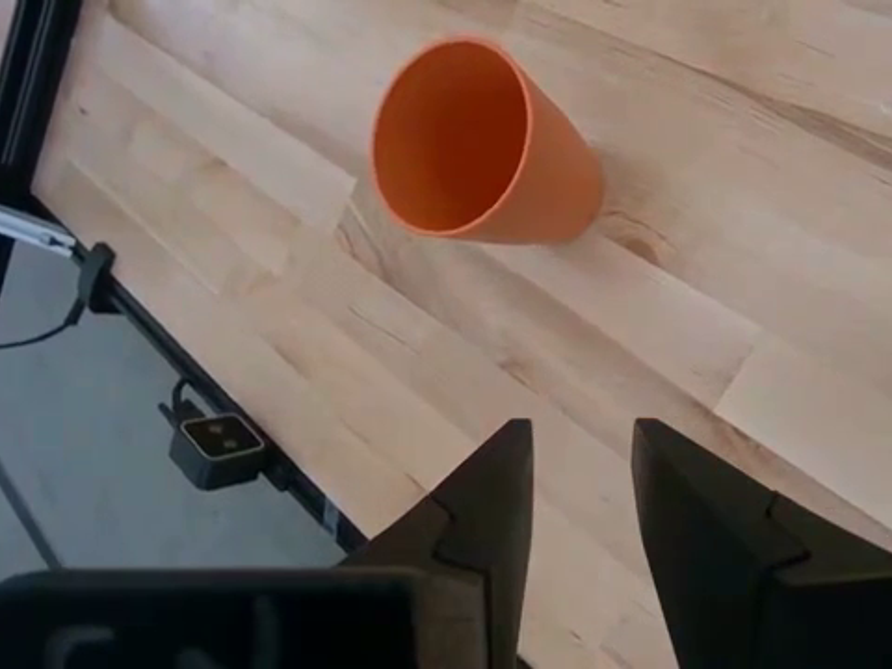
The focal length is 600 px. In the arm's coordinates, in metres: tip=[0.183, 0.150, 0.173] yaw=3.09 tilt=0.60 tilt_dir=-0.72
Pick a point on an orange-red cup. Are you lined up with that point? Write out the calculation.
Orange-red cup: pixel (474, 151)
Where the gripper would land if lowered vertically: (750, 378)
Error right in the image ≈ -0.126 m
Error up in the image ≈ 0.113 m
Image right, in the arm's axes = (cos(yaw), sin(yaw)) = (cos(3.09), sin(3.09)) = (-0.999, 0.052)
Image up, in the arm's axes = (-sin(yaw), cos(yaw)) = (-0.052, -0.999)
Move = error right × image right + error up × image up = -0.126 × (-0.999, 0.052) + 0.113 × (-0.052, -0.999) = (0.120, -0.119) m
New position = tip + move = (0.183, 0.150) + (0.120, -0.119) = (0.303, 0.031) m
Distance to move = √(0.120² + (-0.119)²) = 0.169 m
Lined up (within 0.02 m)? 0.169 ≥ 0.02, so no
